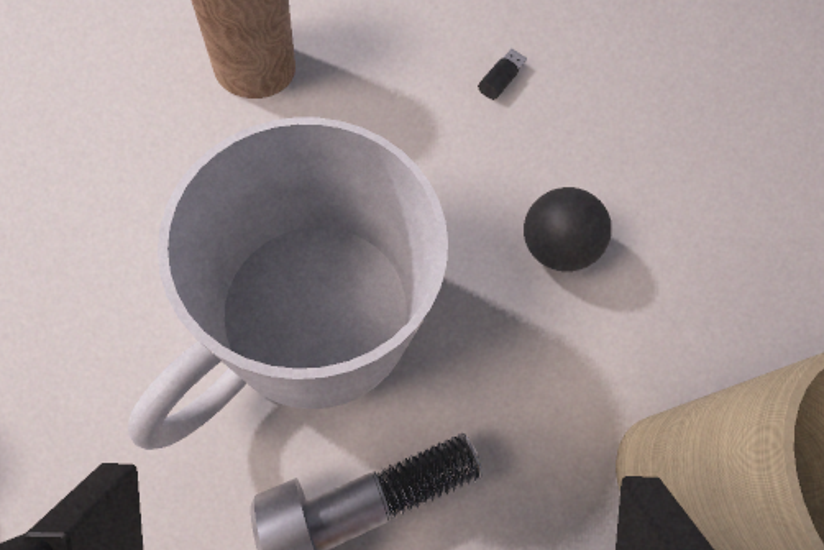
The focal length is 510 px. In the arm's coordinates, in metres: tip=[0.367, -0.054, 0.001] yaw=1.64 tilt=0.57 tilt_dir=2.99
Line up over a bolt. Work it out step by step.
Bolt: pixel (348, 513)
Where the gripper would land: (361, 498)
Offset right in the image ≈ -0.004 m
Offset up in the image ≈ -0.006 m
Image right, in the arm's axes = (cos(yaw), sin(yaw)) = (cos(1.64), sin(1.64)) = (-0.069, 0.998)
Image up, in the arm's axes = (-sin(yaw), cos(yaw)) = (-0.998, -0.069)
Move = offset right × image right + offset up × image up = -0.004 × (-0.069, 0.998) + (-0.006) × (-0.998, -0.069) = (0.006, -0.004) m
Goal = tip + move = (0.367, -0.054) + (0.006, -0.004) = (0.373, -0.058) m
Distance to move = √(0.006² + (-0.004)²) = 0.007 m
Lined up already (within 0.02 m)? 0.007 < 0.02, so yes
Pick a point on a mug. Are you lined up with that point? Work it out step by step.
Mug: pixel (292, 270)
Where the gripper would land: (361, 498)
Offset right in the image ≈ -0.039 m
Offset up in the image ≈ 0.099 m
Image right, in the arm's axes = (cos(yaw), sin(yaw)) = (cos(1.64), sin(1.64)) = (-0.069, 0.998)
Image up, in the arm's axes = (-sin(yaw), cos(yaw)) = (-0.998, -0.069)
Move = offset right × image right + offset up × image up = -0.039 × (-0.069, 0.998) + 0.099 × (-0.998, -0.069) = (-0.096, -0.046) m
Goal = tip + move = (0.367, -0.054) + (-0.096, -0.046) = (0.271, -0.100) m
Distance to move = √((-0.096)² + (-0.046)²) = 0.106 m
Lined up (within 0.02 m)? 0.106 ≥ 0.02, so no
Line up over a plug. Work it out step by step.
Plug: pixel (501, 74)
Where the gripper would land: (361, 498)
Offset right in the image ≈ 0.069 m
Offset up in the image ≈ 0.230 m
Image right, in the arm's axes = (cos(yaw), sin(yaw)) = (cos(1.64), sin(1.64)) = (-0.069, 0.998)
Image up, in the arm's axes = (-sin(yaw), cos(yaw)) = (-0.998, -0.069)
Move = offset right × image right + offset up × image up = 0.069 × (-0.069, 0.998) + 0.230 × (-0.998, -0.069) = (-0.234, 0.053) m
Goal = tip + move = (0.367, -0.054) + (-0.234, 0.053) = (0.133, -0.001) m
Distance to move = √((-0.234)² + 0.053²) = 0.240 m
Lined up already (within 0.02 m)? 0.240 ≥ 0.02, so no
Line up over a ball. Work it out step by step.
Ball: pixel (567, 229)
Where the gripper would land: (361, 498)
Offset right in the image ≈ 0.087 m
Offset up in the image ≈ 0.116 m
Image right, in the arm's axes = (cos(yaw), sin(yaw)) = (cos(1.64), sin(1.64)) = (-0.069, 0.998)
Image up, in the arm's axes = (-sin(yaw), cos(yaw)) = (-0.998, -0.069)
Move = offset right × image right + offset up × image up = 0.087 × (-0.069, 0.998) + 0.116 × (-0.998, -0.069) = (-0.122, 0.079) m
Goal = tip + move = (0.367, -0.054) + (-0.122, 0.079) = (0.245, 0.025) m
Distance to move = √((-0.122)² + 0.079²) = 0.145 m
Lined up already (within 0.02 m)? 0.145 ≥ 0.02, so no
